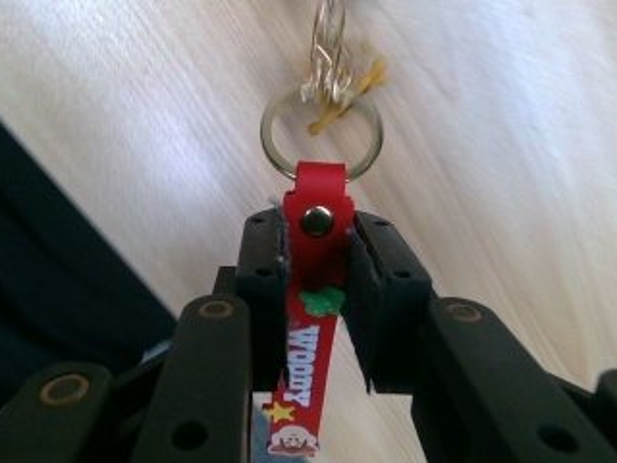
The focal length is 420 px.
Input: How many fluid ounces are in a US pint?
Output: There are 16 US fluid ounces in a US pint.
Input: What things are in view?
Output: A red keychain strap with a metal ring and chain, a small yellow tie, black gripper jaws, a light wood-grain surface and some dark material at the left.
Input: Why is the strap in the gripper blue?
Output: The strap held in the gripper is actually red, not blue.
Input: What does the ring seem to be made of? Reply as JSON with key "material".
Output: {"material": "metal"}
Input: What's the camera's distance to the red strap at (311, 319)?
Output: Measured from the camera, the red strap at (311, 319) is 4.3 inches away.
